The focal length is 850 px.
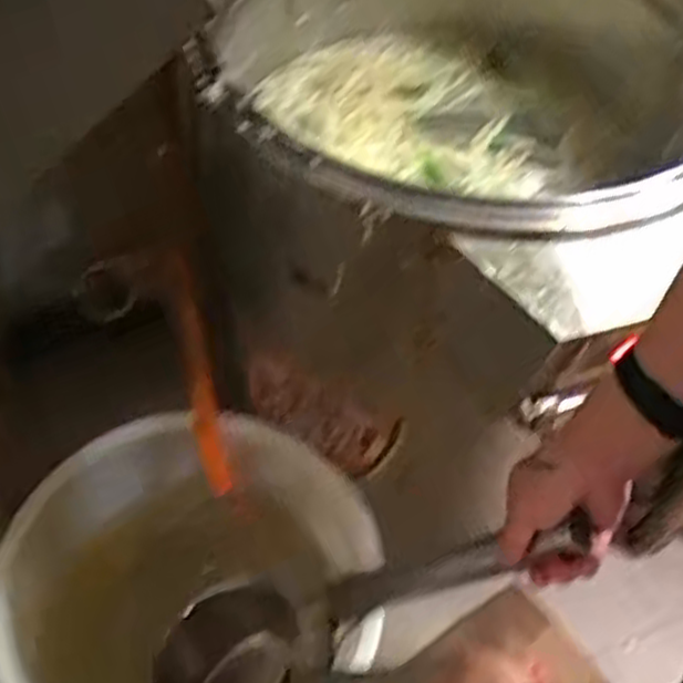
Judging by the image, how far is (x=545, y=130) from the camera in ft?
3.192

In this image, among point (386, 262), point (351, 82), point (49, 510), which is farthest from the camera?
point (351, 82)

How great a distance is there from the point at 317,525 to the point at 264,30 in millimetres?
576

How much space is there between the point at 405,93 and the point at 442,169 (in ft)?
0.476

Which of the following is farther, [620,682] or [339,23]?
[620,682]

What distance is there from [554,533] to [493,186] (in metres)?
0.417

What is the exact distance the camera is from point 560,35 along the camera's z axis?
1044 mm

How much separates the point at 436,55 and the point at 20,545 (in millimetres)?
739

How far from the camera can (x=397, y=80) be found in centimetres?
101.4

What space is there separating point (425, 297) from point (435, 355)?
0.215ft

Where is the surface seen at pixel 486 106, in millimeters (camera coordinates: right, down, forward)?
(168, -271, 987)

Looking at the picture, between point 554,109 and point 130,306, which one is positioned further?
point 130,306

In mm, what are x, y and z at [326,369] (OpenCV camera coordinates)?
(-14, 25, 786)

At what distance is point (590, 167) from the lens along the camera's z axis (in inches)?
37.52

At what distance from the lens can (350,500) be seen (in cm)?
102.9

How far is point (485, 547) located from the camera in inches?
27.35

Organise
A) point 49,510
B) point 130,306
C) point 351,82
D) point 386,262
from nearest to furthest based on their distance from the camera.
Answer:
point 386,262 → point 49,510 → point 351,82 → point 130,306

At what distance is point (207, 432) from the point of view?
91.3 cm

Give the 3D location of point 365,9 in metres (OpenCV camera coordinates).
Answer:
(0.029, -0.402, 1.030)

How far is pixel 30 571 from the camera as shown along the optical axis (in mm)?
917

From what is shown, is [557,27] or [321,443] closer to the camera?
[321,443]

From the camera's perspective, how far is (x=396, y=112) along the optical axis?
3.195 feet

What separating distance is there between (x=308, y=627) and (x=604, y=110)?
676 mm
